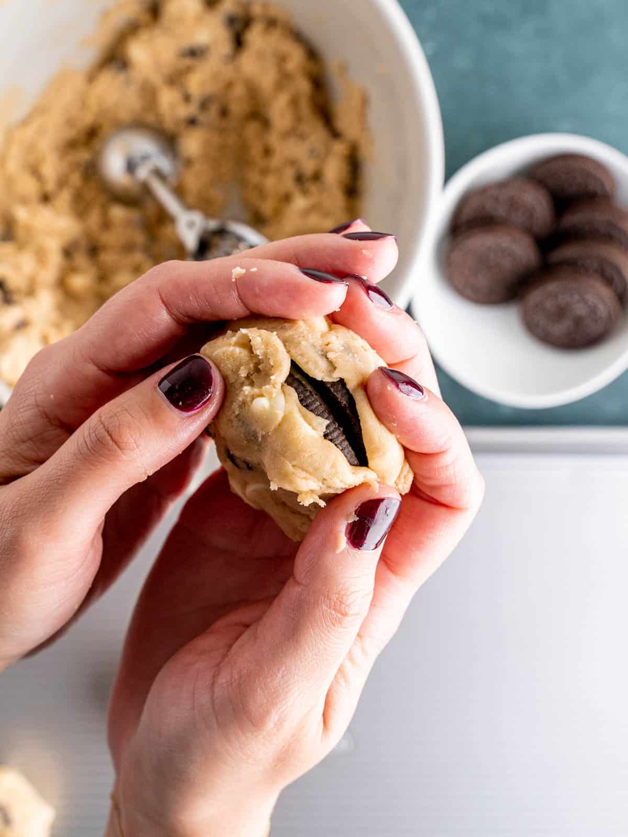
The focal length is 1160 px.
### Is the cookie dough ball at 300,418 nearer to the camera than the metal ice cream scoop at 157,179, or the other way round? Tell me briefly.
The cookie dough ball is closest.

### camera to the chocolate cookie wafer at 507,207 distance pls
Round it. Tell me briefly.
It's roughly 21 inches from the lens.

### What would you say the width of the cookie dough ball at 300,418 is? Round it. Tell me briefly.
Somewhere near 2 inches.

